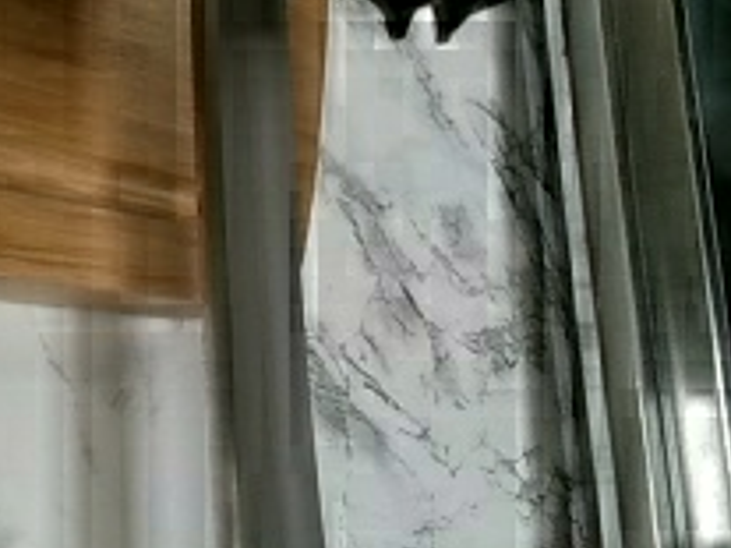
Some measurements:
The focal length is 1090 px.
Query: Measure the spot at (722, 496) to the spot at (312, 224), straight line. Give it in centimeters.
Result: 14.2
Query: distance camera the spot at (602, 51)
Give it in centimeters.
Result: 33.7
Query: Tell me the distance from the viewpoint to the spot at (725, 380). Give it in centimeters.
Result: 32.1
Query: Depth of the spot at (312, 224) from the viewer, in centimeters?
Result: 26.5
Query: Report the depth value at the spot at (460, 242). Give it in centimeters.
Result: 31.7
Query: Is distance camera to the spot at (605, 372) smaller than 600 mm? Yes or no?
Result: yes
